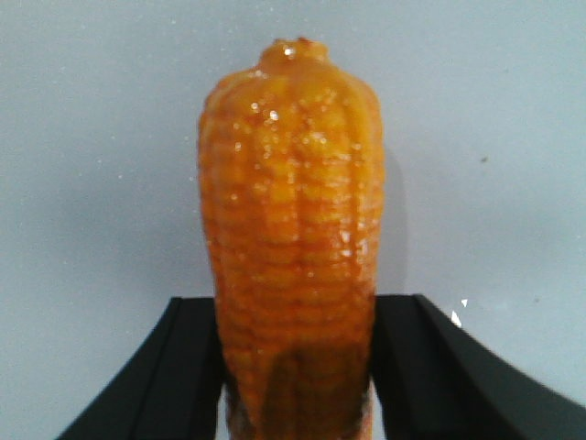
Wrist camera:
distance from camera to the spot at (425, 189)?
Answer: 13.3 centimeters
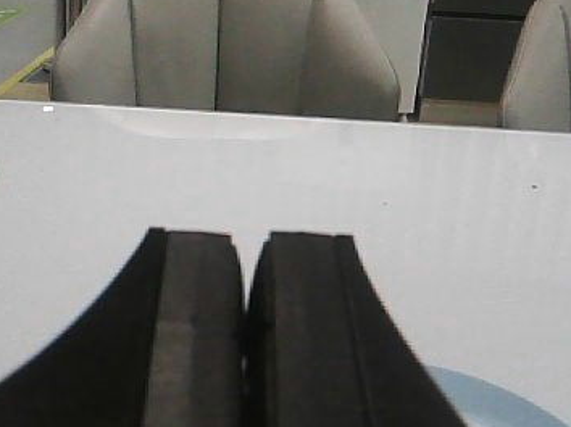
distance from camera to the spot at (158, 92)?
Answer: 115.4 centimeters
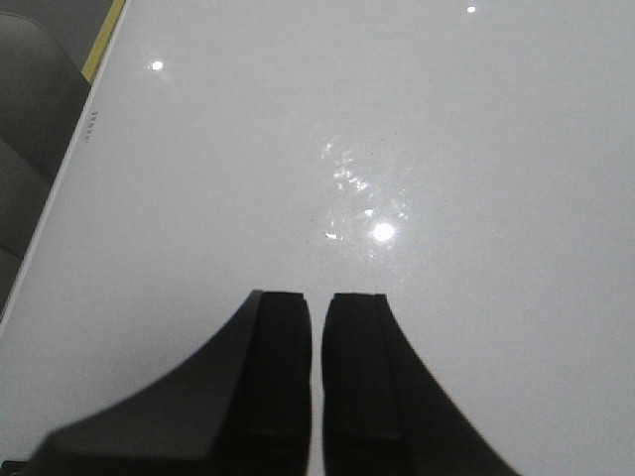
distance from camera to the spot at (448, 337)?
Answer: 32.7 centimeters
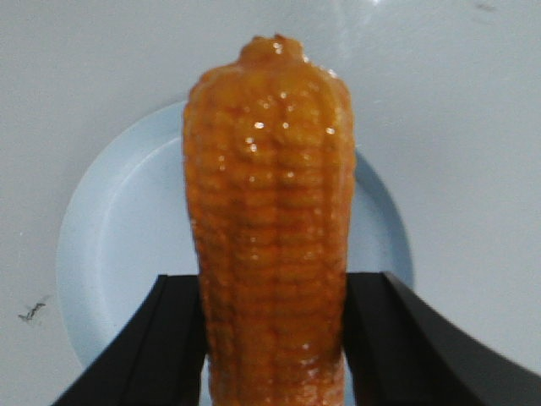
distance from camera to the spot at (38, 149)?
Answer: 24.2 centimeters
